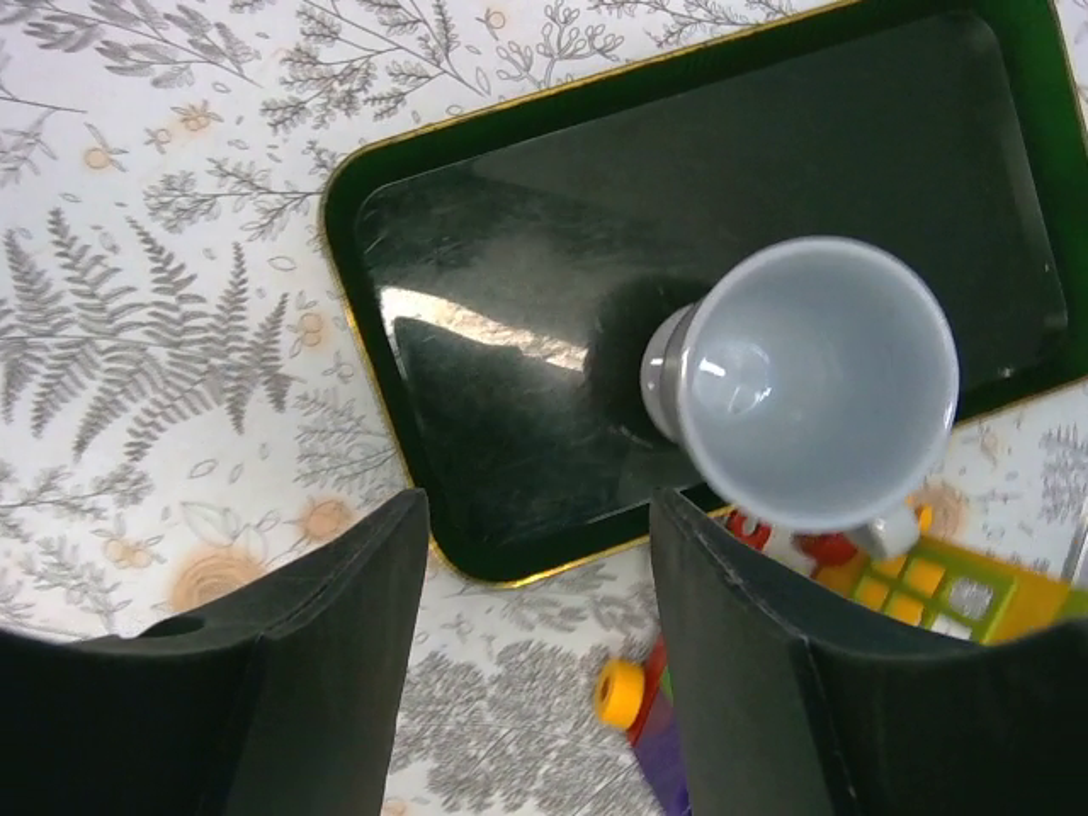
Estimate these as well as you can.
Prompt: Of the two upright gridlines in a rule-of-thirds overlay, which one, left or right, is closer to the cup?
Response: Right

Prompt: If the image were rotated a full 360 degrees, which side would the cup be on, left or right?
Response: Right

